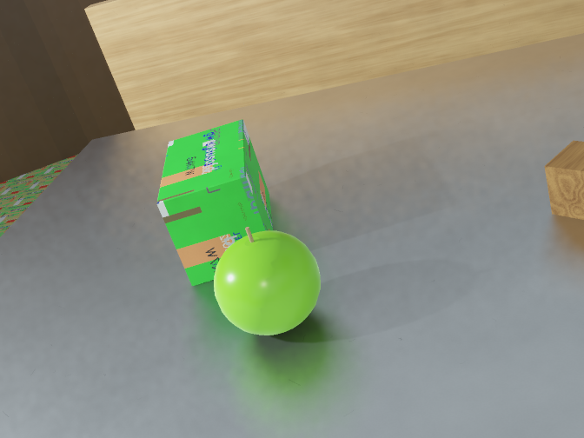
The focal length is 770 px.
Input: Could you estimate how far the box at 212,195 is from the camera (cm)? Return JSON.
Output: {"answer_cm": 55.0}
Input: Determine whether the surface at 159,242 is positioned farther from the camera than the surface at 352,65. Return JSON.
Output: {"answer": false}
Input: Which is farther from the spot the photo was taken from, the surface at 245,19 or the surface at 253,324? Return JSON.
Output: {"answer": "surface at 245,19"}
